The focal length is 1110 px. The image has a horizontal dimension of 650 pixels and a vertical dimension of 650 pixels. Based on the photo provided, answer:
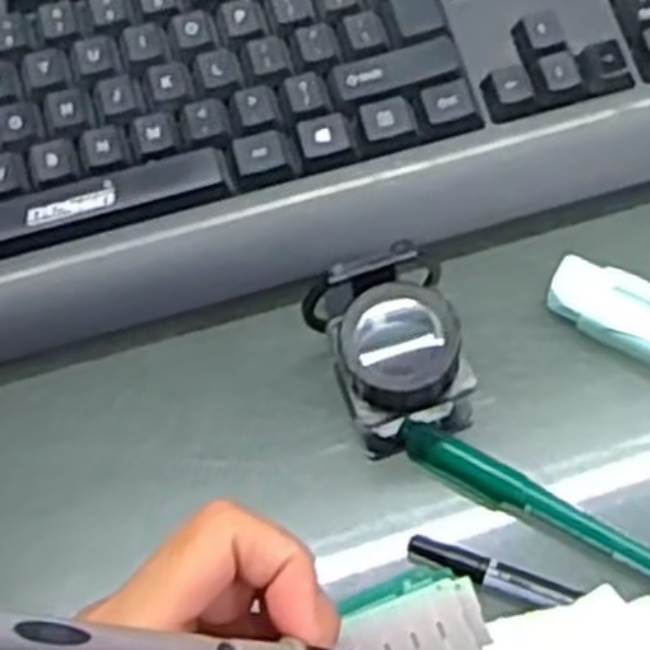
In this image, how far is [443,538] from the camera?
1.207 feet

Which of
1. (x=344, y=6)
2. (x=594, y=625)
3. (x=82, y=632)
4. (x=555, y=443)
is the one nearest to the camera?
(x=82, y=632)

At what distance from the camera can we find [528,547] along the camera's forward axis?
0.363m

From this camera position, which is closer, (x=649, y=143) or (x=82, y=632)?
(x=82, y=632)

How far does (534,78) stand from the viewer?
0.414 metres

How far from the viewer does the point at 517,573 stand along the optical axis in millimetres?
357

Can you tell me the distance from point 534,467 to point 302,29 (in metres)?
0.186

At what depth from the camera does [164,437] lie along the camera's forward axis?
0.397 metres

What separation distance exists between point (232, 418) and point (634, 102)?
19.2 cm

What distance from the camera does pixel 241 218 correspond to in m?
0.405

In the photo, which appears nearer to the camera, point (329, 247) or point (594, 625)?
point (594, 625)

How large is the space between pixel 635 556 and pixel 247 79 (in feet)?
0.726

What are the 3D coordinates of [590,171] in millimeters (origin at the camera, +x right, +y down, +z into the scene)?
(101, -58, 419)

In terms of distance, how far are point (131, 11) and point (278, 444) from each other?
17.6cm

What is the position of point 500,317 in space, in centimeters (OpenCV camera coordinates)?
(6.4, -0.3, 40.4)

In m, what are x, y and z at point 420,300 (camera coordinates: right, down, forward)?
(0.031, -0.008, 0.357)

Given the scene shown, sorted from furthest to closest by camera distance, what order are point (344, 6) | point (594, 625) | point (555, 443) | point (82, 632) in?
1. point (344, 6)
2. point (555, 443)
3. point (594, 625)
4. point (82, 632)

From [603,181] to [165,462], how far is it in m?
0.194

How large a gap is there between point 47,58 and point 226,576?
23.4 centimetres

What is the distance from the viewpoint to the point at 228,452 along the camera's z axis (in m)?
0.393

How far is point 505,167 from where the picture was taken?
1.359 ft

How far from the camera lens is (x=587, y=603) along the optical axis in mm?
330
